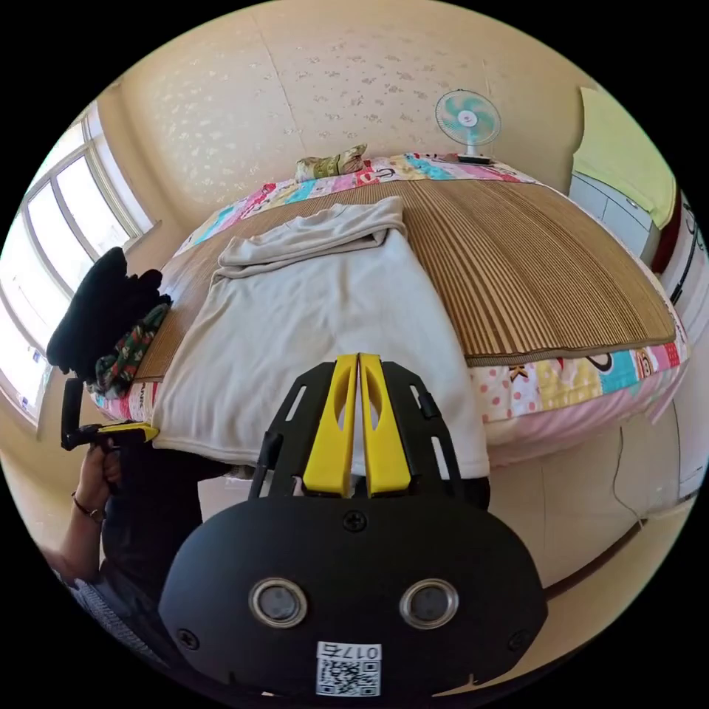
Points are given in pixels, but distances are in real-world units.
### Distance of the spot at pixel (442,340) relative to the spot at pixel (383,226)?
0.266 meters

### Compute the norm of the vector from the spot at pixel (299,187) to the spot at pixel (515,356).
1.412 meters

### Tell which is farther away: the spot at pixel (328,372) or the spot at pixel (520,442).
the spot at pixel (520,442)

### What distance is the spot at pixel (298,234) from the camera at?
0.402 meters

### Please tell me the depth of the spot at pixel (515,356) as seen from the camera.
0.210 meters

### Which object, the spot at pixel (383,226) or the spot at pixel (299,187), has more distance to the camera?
the spot at pixel (299,187)

